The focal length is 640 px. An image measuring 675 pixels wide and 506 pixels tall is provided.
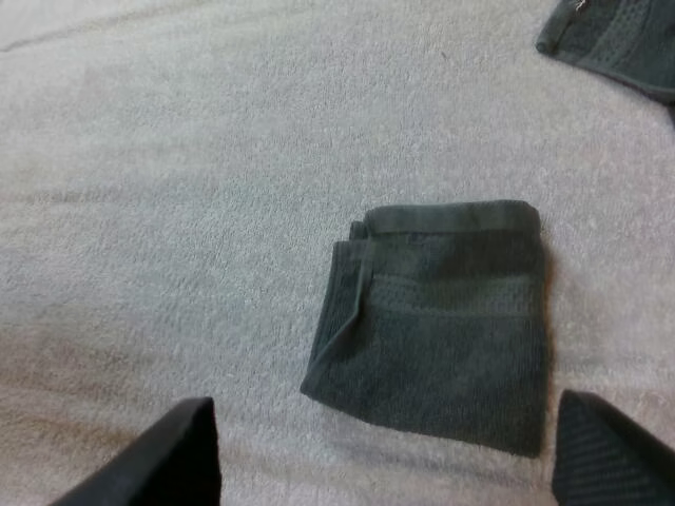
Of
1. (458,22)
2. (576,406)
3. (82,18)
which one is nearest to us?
(576,406)

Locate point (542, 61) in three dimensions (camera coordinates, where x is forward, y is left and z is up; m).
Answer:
(0.476, -0.145, 0.149)

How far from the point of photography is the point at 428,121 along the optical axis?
49.1 cm

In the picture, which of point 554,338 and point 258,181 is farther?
point 258,181

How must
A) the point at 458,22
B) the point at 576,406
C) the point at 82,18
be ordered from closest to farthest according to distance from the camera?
1. the point at 576,406
2. the point at 458,22
3. the point at 82,18

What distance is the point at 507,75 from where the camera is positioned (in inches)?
18.98

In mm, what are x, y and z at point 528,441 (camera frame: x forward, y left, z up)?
(378, -107, -104)

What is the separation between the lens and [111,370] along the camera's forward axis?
1.651 ft

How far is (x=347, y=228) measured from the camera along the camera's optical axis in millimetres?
480

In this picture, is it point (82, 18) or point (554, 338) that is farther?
point (82, 18)

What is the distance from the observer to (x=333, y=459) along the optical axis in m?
0.415

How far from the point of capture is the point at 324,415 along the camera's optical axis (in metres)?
0.429

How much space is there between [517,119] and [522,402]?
204 millimetres

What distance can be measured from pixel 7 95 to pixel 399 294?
50.6 cm

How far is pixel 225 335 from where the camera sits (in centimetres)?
48.0

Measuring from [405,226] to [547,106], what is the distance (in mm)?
134

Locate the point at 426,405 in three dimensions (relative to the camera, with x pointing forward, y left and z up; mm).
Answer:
(404, -51, -89)

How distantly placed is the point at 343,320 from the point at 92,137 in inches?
13.11

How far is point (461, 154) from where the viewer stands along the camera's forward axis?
18.53 inches

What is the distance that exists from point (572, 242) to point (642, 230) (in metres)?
0.042

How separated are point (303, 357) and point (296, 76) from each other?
251 mm

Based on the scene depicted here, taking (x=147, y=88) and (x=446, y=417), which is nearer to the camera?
(x=446, y=417)

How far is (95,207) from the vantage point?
578mm
